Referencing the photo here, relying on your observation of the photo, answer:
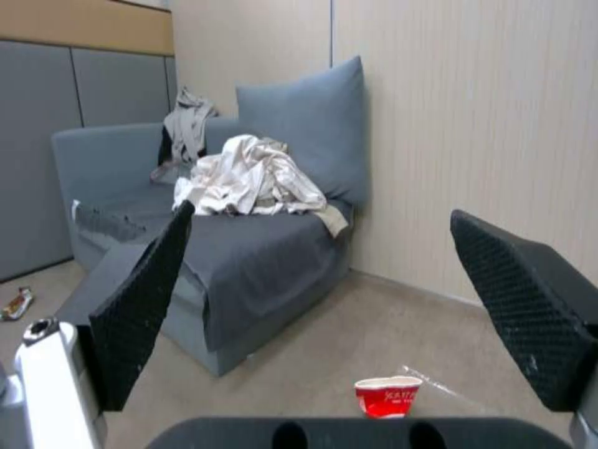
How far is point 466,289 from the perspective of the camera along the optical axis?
1109 mm

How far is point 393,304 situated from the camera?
3.754ft

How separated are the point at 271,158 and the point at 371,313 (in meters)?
0.573

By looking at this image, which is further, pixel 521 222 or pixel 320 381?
pixel 521 222

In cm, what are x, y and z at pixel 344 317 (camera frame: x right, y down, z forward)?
(16.3, 23.9, 109.4)

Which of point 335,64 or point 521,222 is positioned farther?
point 335,64

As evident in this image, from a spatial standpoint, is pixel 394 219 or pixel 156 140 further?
pixel 156 140

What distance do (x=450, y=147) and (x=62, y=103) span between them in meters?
1.904

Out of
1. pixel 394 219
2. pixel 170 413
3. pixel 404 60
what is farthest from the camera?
pixel 394 219

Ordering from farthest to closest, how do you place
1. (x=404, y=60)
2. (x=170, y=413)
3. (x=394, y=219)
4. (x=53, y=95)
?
(x=53, y=95) > (x=394, y=219) > (x=404, y=60) > (x=170, y=413)

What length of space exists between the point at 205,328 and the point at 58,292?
1104mm

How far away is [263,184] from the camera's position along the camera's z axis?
1143mm

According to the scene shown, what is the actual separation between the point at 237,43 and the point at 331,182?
87.0 centimetres

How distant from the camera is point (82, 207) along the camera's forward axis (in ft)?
4.466

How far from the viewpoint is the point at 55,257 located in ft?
5.552

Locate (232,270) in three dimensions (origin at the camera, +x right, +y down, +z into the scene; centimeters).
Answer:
(-17.6, 8.5, 80.9)

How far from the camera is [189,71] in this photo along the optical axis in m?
1.933

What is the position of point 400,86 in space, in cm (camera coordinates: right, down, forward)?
(37.9, -39.4, 113.0)

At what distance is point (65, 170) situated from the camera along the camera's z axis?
154.0 centimetres

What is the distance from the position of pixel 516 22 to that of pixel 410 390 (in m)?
0.858

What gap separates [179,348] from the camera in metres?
1.008

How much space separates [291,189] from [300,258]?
226 mm

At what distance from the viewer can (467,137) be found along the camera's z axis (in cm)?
102.1
